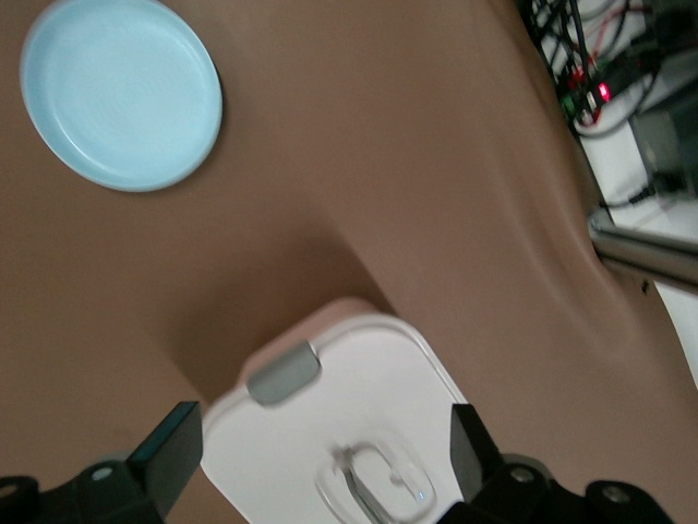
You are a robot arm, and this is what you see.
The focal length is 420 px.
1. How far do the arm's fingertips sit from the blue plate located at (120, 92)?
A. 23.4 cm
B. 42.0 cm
B
